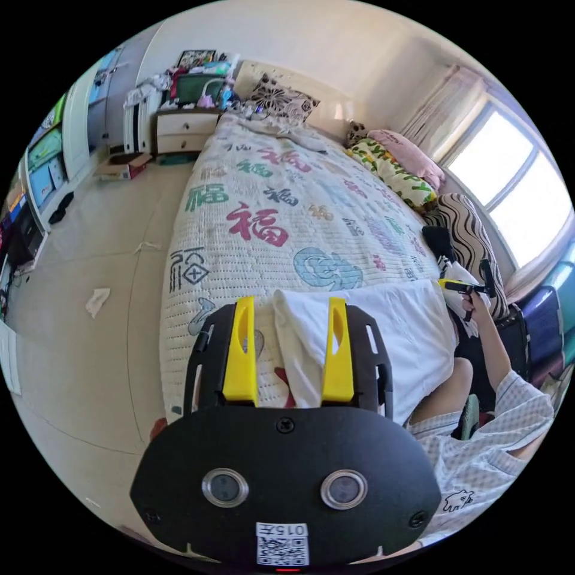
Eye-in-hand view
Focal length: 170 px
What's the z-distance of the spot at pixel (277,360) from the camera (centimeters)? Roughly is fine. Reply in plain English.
From where the picture was taken, the spot at pixel (277,360) is about 18 cm away.

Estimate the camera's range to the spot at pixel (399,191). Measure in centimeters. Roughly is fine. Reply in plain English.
From the lens, the spot at pixel (399,191) is about 106 cm away.

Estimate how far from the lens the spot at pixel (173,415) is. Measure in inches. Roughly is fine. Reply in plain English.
The spot at pixel (173,415) is at a depth of 5 in.

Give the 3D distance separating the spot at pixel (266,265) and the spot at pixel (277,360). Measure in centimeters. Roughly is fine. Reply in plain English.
The spot at pixel (277,360) lies at a distance from the spot at pixel (266,265) of about 14 cm.

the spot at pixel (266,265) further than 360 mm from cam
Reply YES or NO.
NO.

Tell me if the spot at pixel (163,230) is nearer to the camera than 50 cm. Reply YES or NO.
NO.

